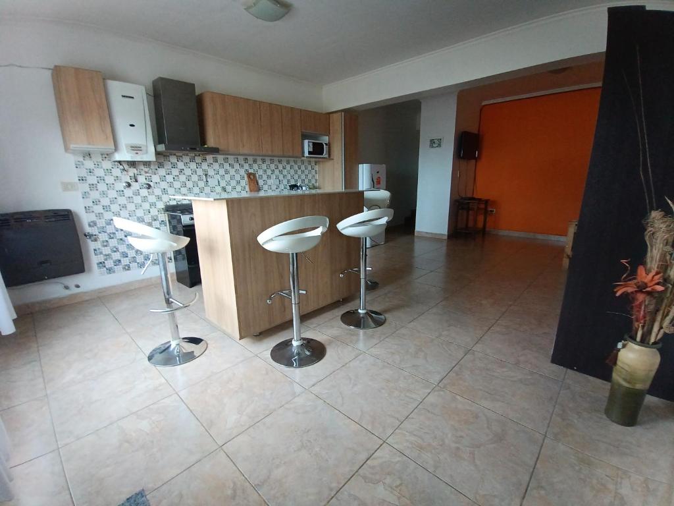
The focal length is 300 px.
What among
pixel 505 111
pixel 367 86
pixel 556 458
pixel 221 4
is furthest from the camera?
pixel 505 111

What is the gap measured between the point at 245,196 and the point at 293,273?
652 millimetres

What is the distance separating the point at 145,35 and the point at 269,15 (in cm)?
162

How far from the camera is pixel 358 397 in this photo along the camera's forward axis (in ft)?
5.74

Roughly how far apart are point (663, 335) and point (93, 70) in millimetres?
4978

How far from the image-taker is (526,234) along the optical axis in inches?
254

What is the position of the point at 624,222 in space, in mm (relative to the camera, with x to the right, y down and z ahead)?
(1646, -175, 1692)

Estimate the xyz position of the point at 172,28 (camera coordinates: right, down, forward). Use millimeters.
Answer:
(-1761, -2403, 3174)

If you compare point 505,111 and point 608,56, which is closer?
point 608,56

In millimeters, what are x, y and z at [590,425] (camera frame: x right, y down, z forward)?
(1313, 893, 1535)

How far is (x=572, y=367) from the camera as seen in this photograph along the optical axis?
1.98 m

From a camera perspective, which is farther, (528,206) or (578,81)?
(528,206)

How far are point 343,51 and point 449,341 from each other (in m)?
3.70

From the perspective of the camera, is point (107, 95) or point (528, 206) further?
point (528, 206)

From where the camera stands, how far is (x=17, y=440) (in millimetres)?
1505

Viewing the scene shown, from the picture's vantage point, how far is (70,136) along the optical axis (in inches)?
113

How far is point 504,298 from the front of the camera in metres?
3.15

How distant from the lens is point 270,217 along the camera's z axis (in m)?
2.22

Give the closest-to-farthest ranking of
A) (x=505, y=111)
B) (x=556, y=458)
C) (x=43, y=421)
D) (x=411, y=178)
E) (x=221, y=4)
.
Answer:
1. (x=556, y=458)
2. (x=43, y=421)
3. (x=221, y=4)
4. (x=505, y=111)
5. (x=411, y=178)

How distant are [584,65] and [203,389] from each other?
6448 mm

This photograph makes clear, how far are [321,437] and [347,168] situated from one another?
459 centimetres

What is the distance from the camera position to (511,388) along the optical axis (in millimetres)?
1813

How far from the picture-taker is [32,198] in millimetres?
2949
